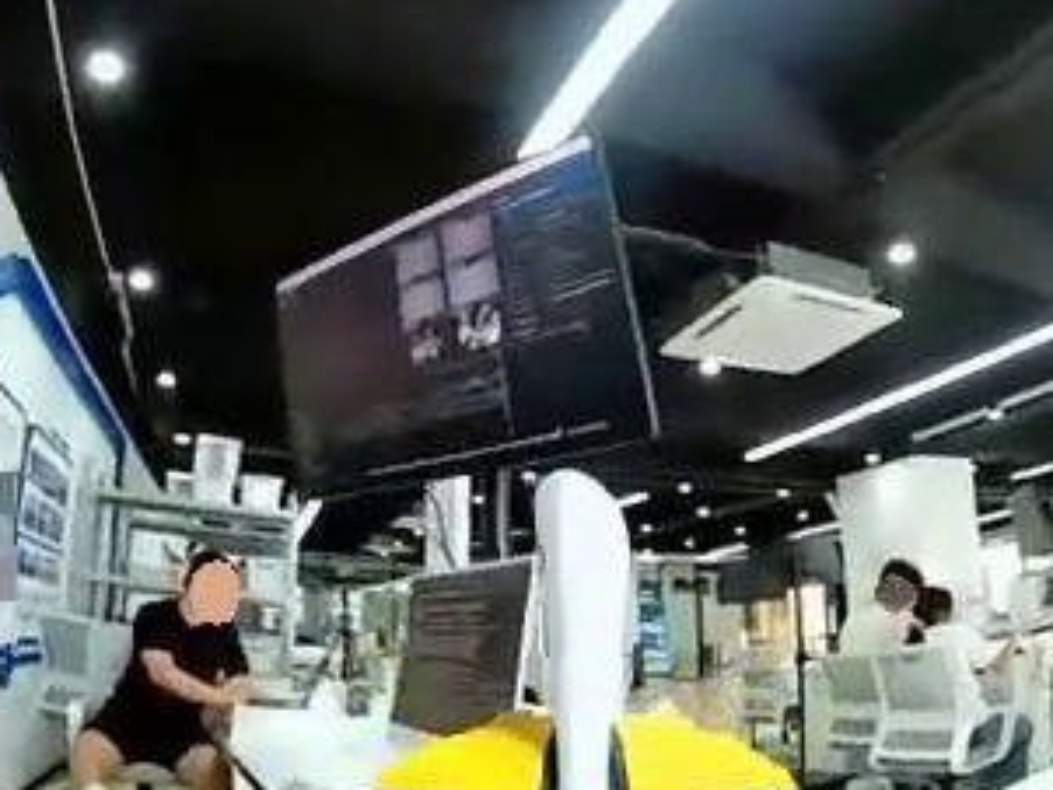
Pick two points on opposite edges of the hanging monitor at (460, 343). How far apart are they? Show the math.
Physical size ≈ 33.6 cm
Opposite edges: (438, 207), (481, 462)
Apparent size = √((481 - 438)² + (462 - 207)²) = 259 px
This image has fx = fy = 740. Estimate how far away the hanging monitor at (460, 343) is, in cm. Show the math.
Depth = focal length · physical size / apparent size = 740 · 33.6 / 259 = 96.0 cm
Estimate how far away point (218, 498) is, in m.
4.619
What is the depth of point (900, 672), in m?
2.835
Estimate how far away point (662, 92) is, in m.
2.635
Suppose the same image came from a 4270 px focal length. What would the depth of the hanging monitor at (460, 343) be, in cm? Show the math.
Depth = focal length · physical size / apparent size = 4270 · 33.6 / 259 = 553.9 cm
